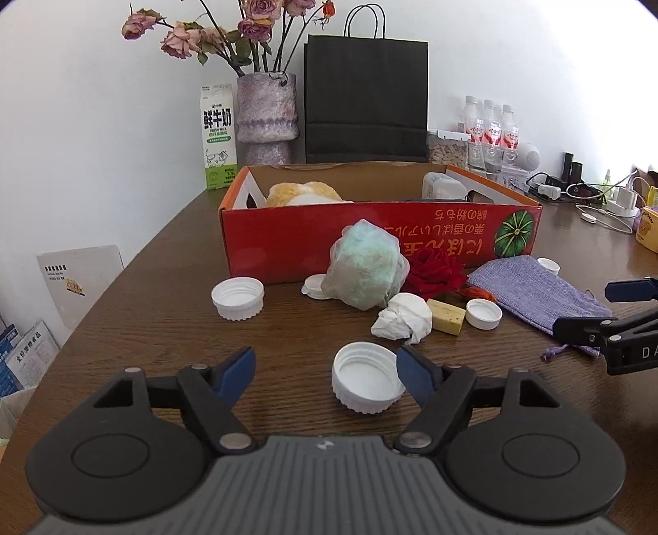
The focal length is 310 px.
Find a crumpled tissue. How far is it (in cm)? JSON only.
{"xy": [405, 317], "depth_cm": 19.3}
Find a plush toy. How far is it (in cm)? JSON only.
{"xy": [304, 194], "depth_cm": 33.0}
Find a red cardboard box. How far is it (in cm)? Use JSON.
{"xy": [288, 239], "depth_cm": 24.6}
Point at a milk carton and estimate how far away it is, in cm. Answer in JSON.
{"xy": [218, 136], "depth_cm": 57.1}
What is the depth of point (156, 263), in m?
0.314
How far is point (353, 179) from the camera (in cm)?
45.6
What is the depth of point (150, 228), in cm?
75.0
